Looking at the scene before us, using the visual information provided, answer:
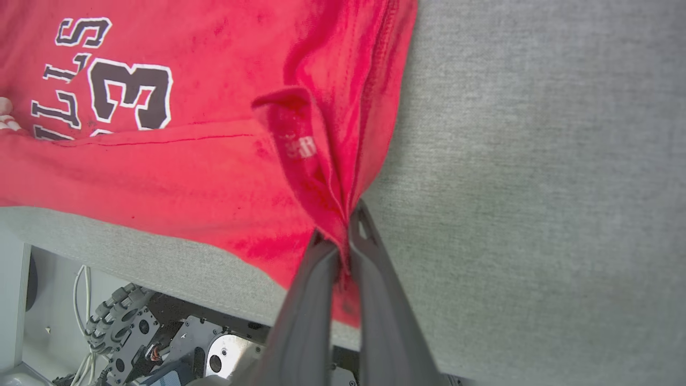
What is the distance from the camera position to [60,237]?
22.7cm

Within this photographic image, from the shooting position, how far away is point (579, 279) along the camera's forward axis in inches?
4.37

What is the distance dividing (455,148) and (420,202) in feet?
0.098

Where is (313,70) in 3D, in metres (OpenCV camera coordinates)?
(-0.014, -0.059, 0.129)

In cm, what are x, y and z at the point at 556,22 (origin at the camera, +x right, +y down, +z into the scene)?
(9.3, -7.3, 10.9)

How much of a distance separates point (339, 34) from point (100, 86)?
7.08 inches

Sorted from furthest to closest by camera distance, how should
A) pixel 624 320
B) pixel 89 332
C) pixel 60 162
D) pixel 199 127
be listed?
pixel 89 332 → pixel 60 162 → pixel 199 127 → pixel 624 320

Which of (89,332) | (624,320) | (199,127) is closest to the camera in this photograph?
(624,320)

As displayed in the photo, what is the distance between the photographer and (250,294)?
0.545 feet

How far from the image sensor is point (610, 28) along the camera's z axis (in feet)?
0.339

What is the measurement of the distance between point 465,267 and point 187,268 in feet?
0.575

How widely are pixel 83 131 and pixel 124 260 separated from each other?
10.3 centimetres

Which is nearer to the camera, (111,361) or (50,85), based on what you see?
(50,85)

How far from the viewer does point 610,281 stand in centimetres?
10.8

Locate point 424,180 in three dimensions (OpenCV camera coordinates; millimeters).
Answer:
(40, -5, 127)

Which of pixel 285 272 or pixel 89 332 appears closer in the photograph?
pixel 285 272

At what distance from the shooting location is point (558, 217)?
0.112 m

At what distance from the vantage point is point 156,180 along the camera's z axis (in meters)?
0.163

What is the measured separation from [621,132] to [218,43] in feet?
0.662

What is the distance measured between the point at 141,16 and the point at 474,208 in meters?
0.235

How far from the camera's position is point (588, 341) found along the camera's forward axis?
11.0cm

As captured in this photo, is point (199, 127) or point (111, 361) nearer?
point (199, 127)

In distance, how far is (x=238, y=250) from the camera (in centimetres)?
15.9
